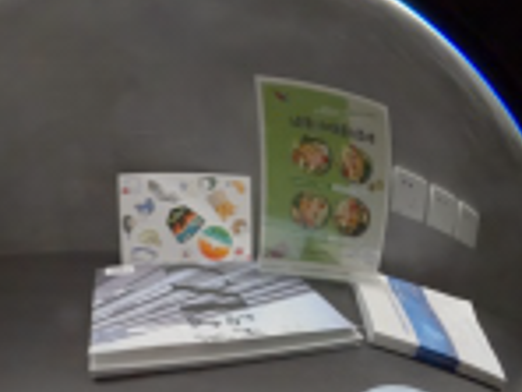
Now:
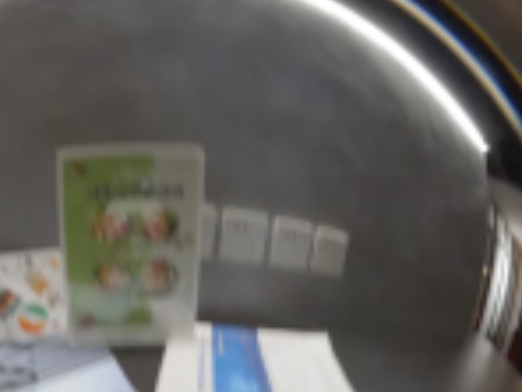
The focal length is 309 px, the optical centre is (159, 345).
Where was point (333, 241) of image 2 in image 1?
[470, 215]
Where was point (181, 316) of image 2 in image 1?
[368, 258]
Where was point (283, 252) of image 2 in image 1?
[437, 215]
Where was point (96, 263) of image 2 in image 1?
[297, 191]
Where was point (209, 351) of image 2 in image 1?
[394, 296]
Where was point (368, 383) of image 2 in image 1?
[497, 352]
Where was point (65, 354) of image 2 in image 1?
[261, 282]
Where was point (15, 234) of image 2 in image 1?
[194, 154]
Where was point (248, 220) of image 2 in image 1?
[413, 179]
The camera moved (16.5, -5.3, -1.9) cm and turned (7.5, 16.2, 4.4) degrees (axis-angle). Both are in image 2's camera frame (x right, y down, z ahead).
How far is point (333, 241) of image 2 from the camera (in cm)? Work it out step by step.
Match in image 1: (470, 215)
Lens distortion: too large to triangulate
Depth: about 54.7 cm
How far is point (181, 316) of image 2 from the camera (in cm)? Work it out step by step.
Match in image 1: (368, 258)
Lens distortion: too large to triangulate
Depth: about 51.2 cm
